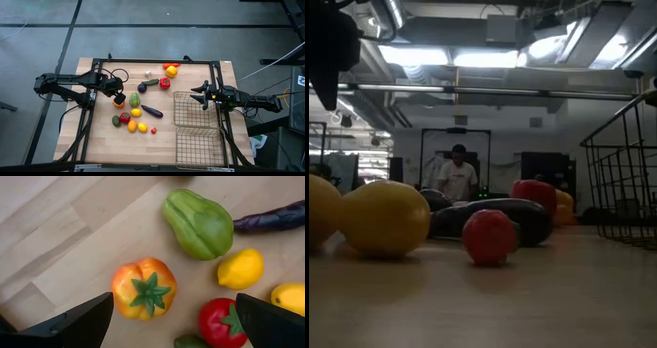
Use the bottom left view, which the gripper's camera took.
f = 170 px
In the wrist image, what vertical offset does the red tomato at (x=222, y=323) have from the end effector's pointing axis?
A) up 0.078 meters B) down 0.078 meters
Answer: B
What three-part shift, in the hand's frame, reaches the wrinkled green squash at (x=200, y=223)?
A) left 0.043 meters; up 0.041 meters; forward 0.104 meters B) left 0.043 meters; down 0.041 meters; forward 0.104 meters C) right 0.043 meters; up 0.041 meters; forward 0.104 meters D) right 0.043 meters; down 0.041 meters; forward 0.104 meters
Answer: C
The orange-and-yellow tomato at (x=142, y=287), left or right of the fingertips, and how much?
A) left 0.022 meters B) right 0.022 meters
Answer: A
Teleop check — nudging the hand 0.17 meters forward, would it still be short of the lemon at (x=240, y=267)?
A) No B) Yes
Answer: A
would 0.04 meters of forward travel leave the gripper short of the orange-and-yellow tomato at (x=142, y=287)
A) Yes B) No
Answer: A
